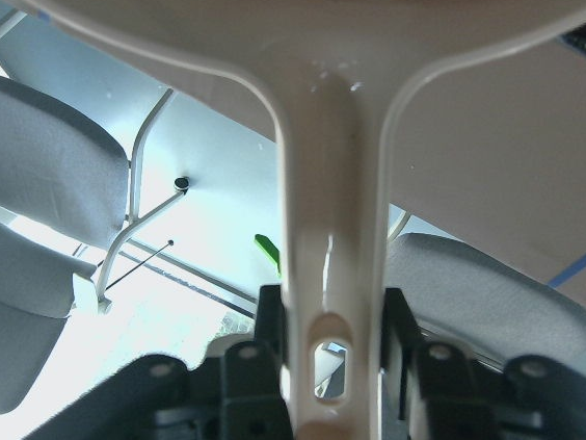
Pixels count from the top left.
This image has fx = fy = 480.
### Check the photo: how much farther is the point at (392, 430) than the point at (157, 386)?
approximately 8.7 centimetres

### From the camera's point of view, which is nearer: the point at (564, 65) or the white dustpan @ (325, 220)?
the white dustpan @ (325, 220)

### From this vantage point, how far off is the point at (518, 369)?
approximately 10.2 centimetres

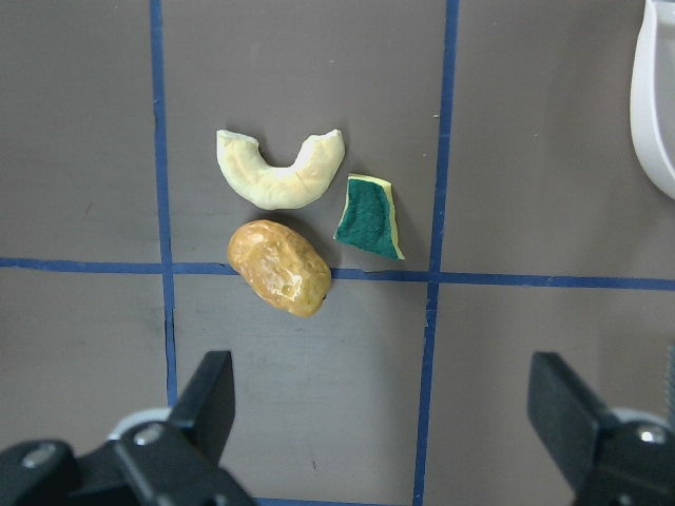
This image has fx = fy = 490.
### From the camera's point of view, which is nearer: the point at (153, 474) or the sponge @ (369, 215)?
the point at (153, 474)

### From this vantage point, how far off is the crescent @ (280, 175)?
approximately 39.2 centimetres

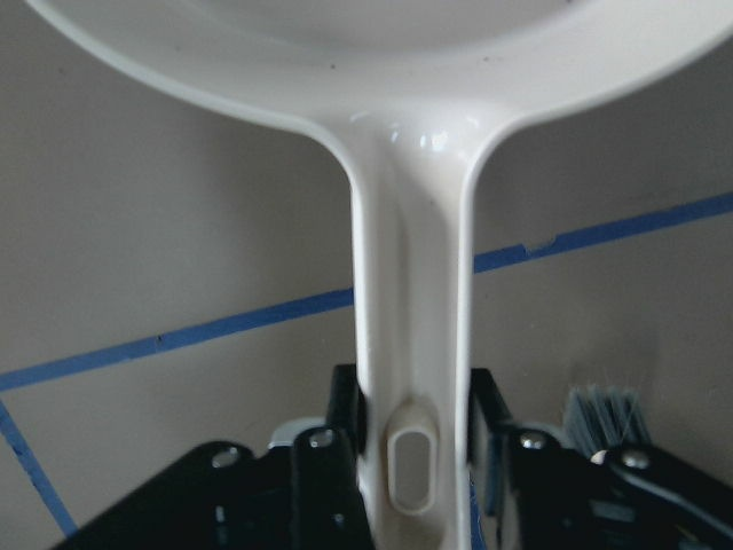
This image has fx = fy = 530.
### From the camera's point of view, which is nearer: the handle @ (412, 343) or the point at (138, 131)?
the handle @ (412, 343)

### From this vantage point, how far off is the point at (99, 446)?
approximately 28.7 centimetres

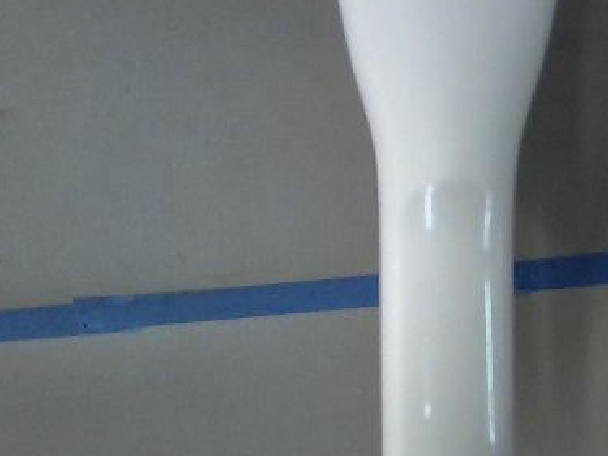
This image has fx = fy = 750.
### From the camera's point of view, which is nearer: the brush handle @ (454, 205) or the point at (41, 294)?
the brush handle @ (454, 205)

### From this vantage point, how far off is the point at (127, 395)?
approximately 22.5 centimetres

